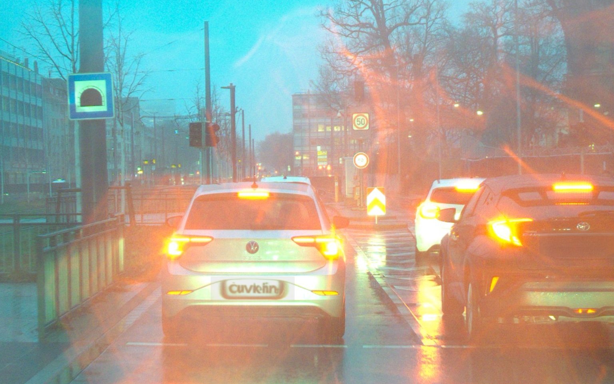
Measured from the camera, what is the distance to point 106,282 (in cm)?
1621

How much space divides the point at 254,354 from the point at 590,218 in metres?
3.09

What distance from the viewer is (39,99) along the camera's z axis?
1778 centimetres

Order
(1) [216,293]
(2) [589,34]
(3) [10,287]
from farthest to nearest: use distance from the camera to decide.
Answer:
(3) [10,287]
(1) [216,293]
(2) [589,34]

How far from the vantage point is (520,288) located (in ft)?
37.1

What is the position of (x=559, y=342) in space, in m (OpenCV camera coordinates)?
(2.08, 1.23, 11.27)

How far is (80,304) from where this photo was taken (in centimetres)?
1425

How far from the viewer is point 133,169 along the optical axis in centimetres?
1789

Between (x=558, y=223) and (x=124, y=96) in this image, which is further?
(x=124, y=96)

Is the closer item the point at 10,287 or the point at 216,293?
the point at 216,293

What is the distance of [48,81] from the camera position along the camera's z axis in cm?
1780

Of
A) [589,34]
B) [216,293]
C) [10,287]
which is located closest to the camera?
[589,34]

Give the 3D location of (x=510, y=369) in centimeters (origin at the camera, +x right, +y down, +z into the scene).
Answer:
(168, 145, 1129)

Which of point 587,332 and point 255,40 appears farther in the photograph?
point 255,40

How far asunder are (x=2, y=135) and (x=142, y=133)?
181 cm

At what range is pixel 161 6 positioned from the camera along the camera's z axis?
58.6ft

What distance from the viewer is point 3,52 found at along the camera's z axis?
17.7 metres

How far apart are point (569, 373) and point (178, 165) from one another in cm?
795

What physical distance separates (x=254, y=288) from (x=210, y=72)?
21.2 feet

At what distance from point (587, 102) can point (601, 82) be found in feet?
0.66

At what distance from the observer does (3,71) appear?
1764cm

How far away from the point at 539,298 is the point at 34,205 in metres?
8.49

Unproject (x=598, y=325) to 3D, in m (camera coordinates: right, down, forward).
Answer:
(2.41, 1.09, 11.32)
